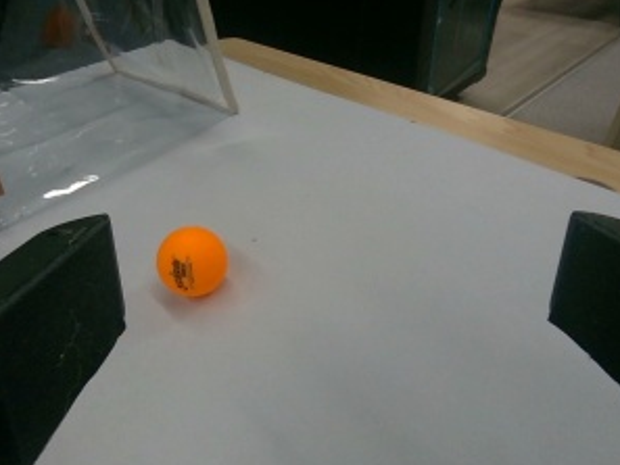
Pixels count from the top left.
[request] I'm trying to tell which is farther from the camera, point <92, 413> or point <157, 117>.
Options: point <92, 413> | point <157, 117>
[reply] point <157, 117>
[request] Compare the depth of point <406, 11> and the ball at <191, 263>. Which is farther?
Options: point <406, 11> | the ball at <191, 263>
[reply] point <406, 11>
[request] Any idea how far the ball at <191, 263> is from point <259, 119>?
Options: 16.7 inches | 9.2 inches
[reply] 9.2 inches
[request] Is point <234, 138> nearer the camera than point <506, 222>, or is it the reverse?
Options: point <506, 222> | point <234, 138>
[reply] point <506, 222>
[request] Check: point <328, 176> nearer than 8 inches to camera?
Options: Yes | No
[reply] No
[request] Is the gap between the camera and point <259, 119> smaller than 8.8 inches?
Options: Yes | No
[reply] No
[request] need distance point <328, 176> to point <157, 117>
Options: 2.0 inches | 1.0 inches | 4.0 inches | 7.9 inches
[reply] 7.9 inches
